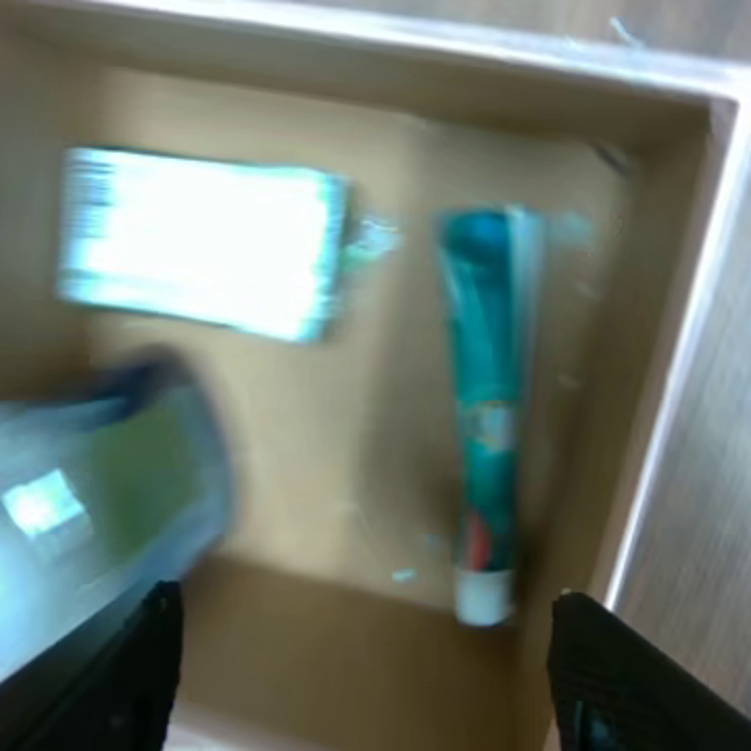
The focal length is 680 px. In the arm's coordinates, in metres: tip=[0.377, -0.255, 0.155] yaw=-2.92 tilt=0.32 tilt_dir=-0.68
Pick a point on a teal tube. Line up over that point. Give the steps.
Teal tube: at (487, 397)
Where the gripper would land: (446, 383)
Gap right in the image ≈ 0.014 m
Gap up in the image ≈ -0.001 m
Image right, in the arm's axes = (cos(yaw), sin(yaw)) = (cos(-2.92), sin(-2.92)) = (-0.976, -0.220)
Image up, in the arm's axes = (-sin(yaw), cos(yaw)) = (0.220, -0.976)
Move = gap right × image right + gap up × image up = 0.014 × (-0.976, -0.220) + (-0.001) × (0.220, -0.976) = (-0.014, -0.002) m
Goal = tip + move = (0.377, -0.255) + (-0.014, -0.002) = (0.363, -0.257) m
Distance to move = √((-0.014)² + (-0.002)²) = 0.014 m
Lined up before the move (within 0.02 m)? 0.014 < 0.02, so yes
